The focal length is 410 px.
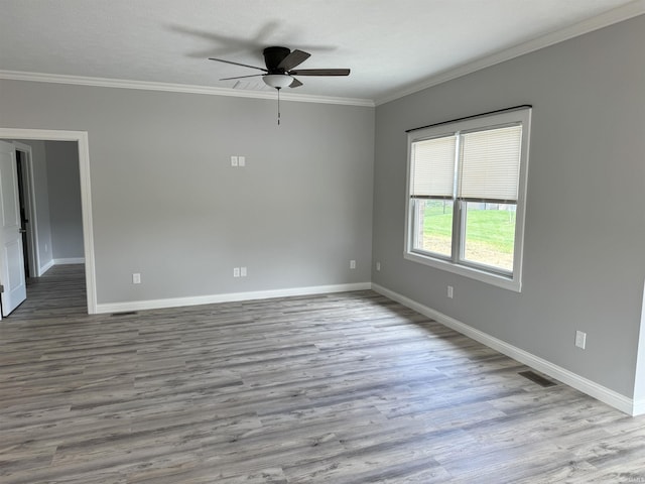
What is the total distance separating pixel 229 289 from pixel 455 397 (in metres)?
3.41

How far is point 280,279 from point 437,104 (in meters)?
3.05

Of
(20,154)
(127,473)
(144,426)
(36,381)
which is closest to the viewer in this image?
(127,473)

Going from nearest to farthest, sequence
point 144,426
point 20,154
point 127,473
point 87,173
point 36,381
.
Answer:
point 127,473 → point 144,426 → point 36,381 → point 87,173 → point 20,154

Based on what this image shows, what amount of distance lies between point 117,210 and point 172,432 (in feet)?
10.6

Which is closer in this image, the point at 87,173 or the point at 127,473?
the point at 127,473

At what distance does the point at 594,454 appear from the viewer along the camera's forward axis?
240 centimetres

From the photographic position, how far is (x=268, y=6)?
9.06ft

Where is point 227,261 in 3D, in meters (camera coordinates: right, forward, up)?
(-1.27, 5.50, -0.26)

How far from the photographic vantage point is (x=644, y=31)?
265cm

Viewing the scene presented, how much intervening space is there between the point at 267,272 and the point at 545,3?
4250mm

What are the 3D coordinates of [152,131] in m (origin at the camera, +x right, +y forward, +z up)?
(-2.07, 5.00, 1.34)

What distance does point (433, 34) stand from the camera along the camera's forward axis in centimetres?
327

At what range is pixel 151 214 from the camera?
5.11 metres

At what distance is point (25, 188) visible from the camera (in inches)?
270

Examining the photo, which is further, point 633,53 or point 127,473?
point 633,53

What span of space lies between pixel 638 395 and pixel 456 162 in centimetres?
259

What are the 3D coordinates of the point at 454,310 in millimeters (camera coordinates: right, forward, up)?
(1448, 4523, -749)

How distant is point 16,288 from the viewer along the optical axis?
17.1 feet

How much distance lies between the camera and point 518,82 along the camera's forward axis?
11.8 feet

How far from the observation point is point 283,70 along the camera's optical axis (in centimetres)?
358

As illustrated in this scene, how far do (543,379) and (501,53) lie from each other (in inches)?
111
